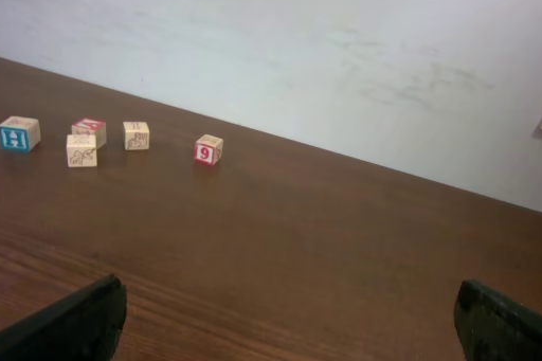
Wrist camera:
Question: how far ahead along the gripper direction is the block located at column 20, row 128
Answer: I'd say 0.312 m.

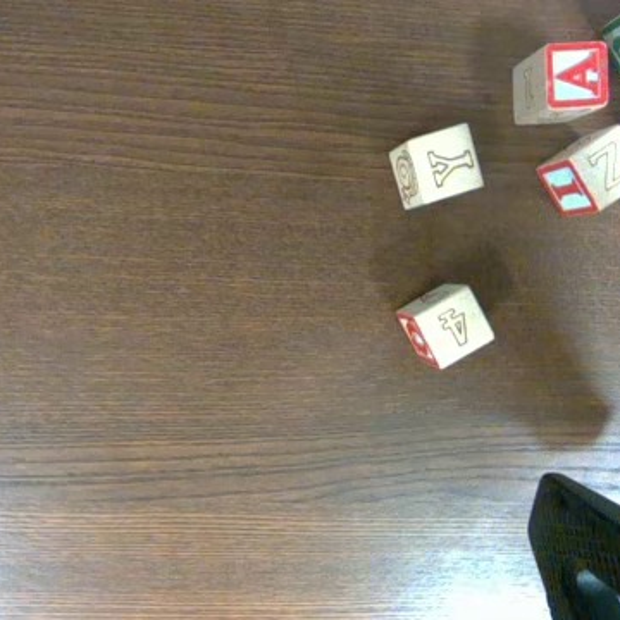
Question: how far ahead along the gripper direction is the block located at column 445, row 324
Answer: I'd say 0.163 m.

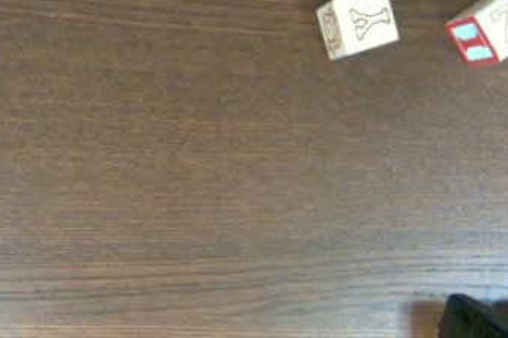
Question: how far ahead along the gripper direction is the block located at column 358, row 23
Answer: I'd say 0.190 m.

